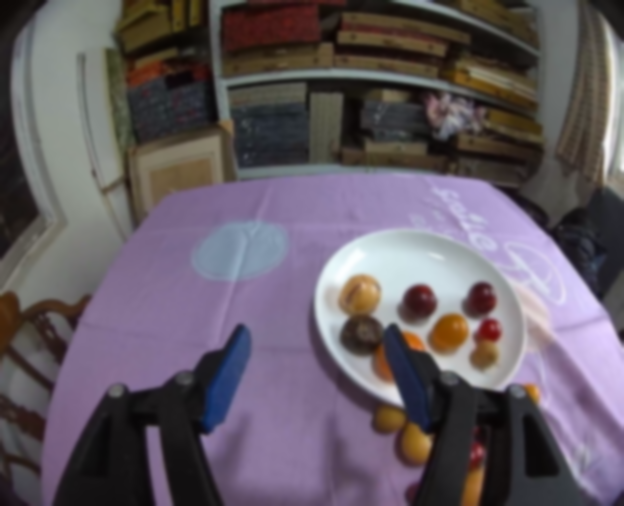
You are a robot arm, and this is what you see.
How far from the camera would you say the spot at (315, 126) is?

1178 mm.

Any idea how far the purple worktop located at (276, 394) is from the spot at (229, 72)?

1299 mm.

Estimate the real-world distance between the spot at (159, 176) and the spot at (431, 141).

1482 mm.

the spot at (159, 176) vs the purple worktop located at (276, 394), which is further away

The spot at (159, 176).

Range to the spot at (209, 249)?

394 mm.

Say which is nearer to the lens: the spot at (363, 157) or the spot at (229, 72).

The spot at (229, 72).

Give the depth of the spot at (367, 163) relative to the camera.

1248 mm.

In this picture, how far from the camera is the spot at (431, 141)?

1172 mm.

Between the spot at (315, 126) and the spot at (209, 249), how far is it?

1033 mm.

